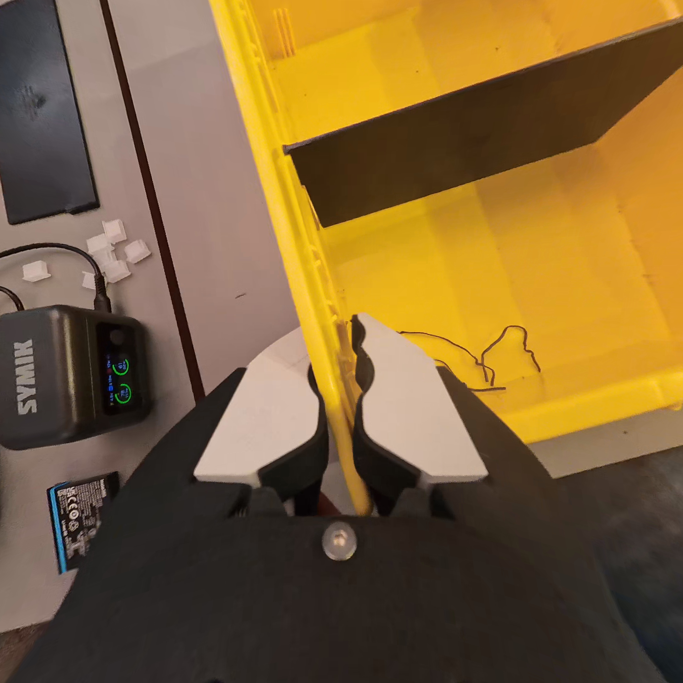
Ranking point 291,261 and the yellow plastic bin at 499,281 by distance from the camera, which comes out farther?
yellow plastic bin at 499,281
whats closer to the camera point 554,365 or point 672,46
point 672,46
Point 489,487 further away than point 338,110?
No.
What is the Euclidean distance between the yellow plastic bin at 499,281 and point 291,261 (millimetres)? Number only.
147
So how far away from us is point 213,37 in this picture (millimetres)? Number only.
212
